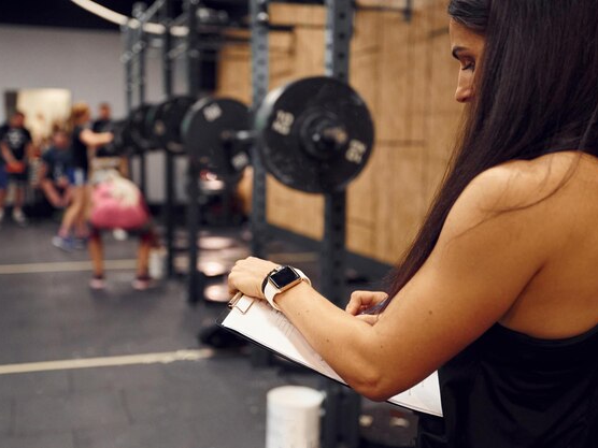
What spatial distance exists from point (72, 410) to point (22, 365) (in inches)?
26.9

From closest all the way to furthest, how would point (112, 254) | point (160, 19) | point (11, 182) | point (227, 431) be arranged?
point (227, 431) < point (160, 19) < point (112, 254) < point (11, 182)

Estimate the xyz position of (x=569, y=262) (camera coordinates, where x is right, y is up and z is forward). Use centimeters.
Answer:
(29, -4, 72)

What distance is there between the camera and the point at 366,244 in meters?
5.57

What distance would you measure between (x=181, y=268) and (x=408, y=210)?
2.04 m

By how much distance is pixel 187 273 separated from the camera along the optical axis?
488 cm

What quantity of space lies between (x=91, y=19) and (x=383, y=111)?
590 centimetres

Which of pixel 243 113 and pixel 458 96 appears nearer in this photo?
pixel 458 96

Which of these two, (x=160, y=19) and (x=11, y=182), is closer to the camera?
(x=160, y=19)

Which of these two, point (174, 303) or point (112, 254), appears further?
point (112, 254)

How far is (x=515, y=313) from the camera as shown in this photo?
0.75 metres

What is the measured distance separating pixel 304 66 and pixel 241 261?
232 inches

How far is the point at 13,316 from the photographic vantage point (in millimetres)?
4171

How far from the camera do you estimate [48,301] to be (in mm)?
4586

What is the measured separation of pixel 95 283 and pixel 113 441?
2.71 meters

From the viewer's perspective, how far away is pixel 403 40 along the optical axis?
15.9 ft

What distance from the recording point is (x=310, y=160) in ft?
7.20

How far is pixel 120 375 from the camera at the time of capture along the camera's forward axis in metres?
3.17

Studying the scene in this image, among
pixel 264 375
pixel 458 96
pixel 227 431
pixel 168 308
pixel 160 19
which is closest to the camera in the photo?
pixel 458 96

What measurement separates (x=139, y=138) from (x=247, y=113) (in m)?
2.28

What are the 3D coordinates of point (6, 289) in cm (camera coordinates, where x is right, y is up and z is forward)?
(-214, -48, 489)

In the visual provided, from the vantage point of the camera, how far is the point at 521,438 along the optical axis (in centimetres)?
79

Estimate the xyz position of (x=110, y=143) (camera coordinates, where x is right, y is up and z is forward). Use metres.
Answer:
(-1.67, 0.72, 5.93)
